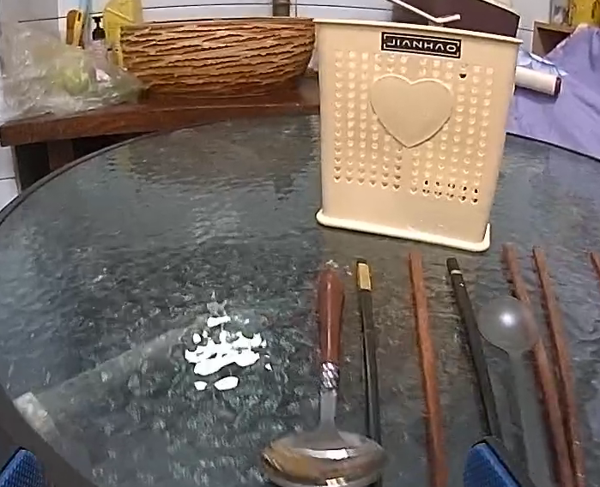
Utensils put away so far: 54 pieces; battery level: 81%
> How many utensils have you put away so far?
54 pieces
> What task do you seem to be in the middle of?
I seem to be sorting chopsticks and spoons, perhaps to put them in a holder.
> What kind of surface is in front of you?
It is a dark, textured glass tabletop with a rounded edge.
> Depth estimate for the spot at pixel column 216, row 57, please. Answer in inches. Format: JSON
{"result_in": 33.5}
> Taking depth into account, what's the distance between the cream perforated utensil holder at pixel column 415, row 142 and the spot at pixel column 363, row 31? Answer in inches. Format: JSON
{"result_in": 3.3}
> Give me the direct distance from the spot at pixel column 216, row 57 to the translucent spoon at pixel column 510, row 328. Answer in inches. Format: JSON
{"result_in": 28.9}
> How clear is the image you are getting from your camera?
The image is somewhat soft and grainy, with a bright light reflection in it.
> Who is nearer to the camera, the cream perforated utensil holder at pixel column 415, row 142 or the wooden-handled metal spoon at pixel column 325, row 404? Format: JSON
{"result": "wooden-handled metal spoon"}
